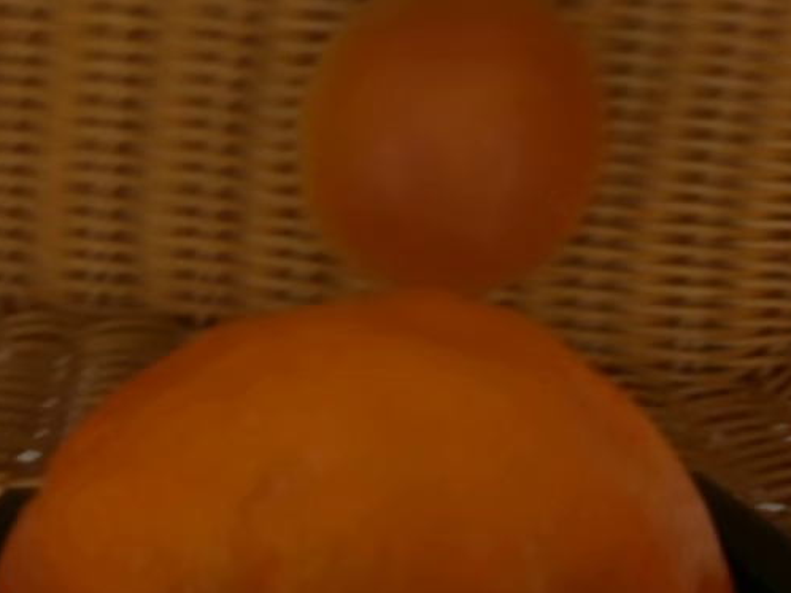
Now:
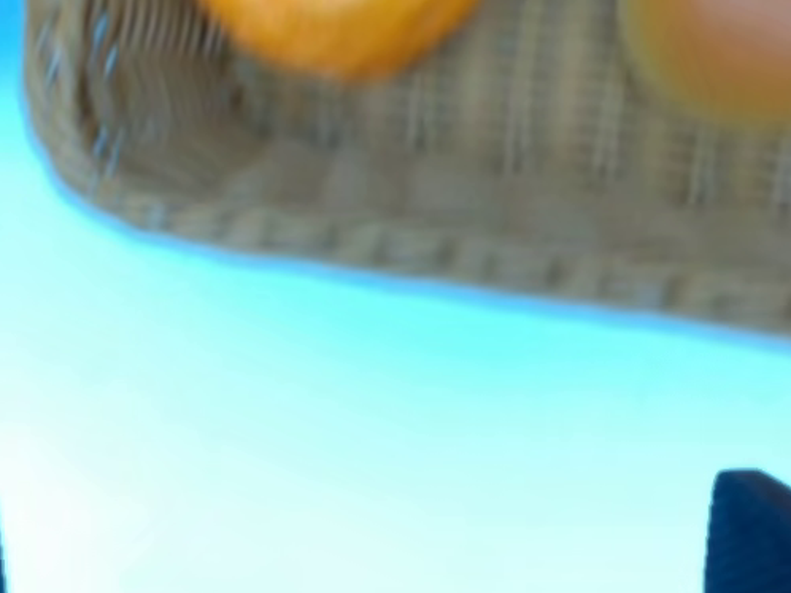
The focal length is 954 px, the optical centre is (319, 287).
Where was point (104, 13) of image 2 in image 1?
out of view
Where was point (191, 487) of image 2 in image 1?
out of view
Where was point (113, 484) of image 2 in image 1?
out of view
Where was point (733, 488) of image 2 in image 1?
on the gripper
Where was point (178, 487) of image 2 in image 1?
out of view
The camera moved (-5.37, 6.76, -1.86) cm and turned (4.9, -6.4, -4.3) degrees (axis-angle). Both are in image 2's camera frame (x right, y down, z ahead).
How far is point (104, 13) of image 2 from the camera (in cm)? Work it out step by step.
In image 1: out of view, so can't triangulate
Depth by eye ≈ 22.3 cm
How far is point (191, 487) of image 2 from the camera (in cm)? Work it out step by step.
In image 1: out of view, so can't triangulate
Depth by eye ≈ 28.2 cm
